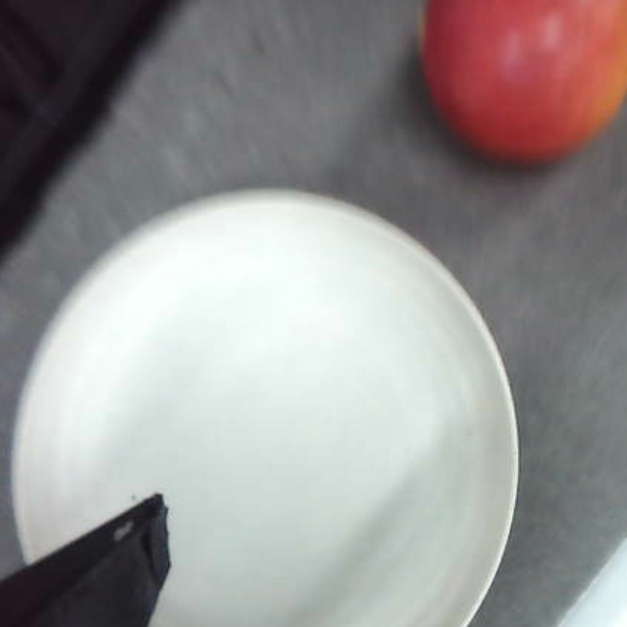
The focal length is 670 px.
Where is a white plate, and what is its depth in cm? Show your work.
Pixel: (270, 364)
Edges: (15, 448), (515, 448)
Span in the image = 515 - 15 = 500 px
Actual span ≈ 20.4 cm
Distance = focal length * actual span / span in the image = 670 * 20.4 / 500 = 27.3 cm
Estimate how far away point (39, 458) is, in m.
0.279
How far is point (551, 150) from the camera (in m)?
0.251
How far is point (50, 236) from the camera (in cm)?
31.9
